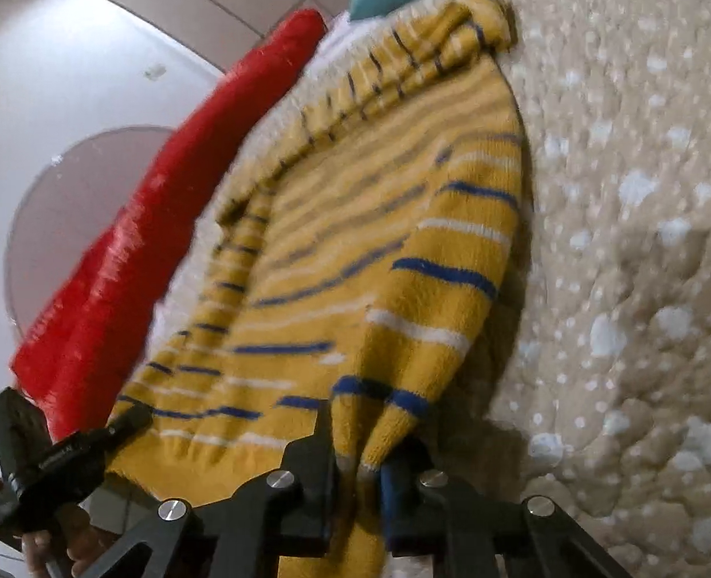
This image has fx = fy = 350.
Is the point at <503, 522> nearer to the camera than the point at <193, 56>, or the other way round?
The point at <503, 522>
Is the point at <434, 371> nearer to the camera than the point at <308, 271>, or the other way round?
The point at <434, 371>
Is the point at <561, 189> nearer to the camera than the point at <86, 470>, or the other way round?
The point at <561, 189>
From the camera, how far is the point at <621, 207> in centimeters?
About 9.4 cm
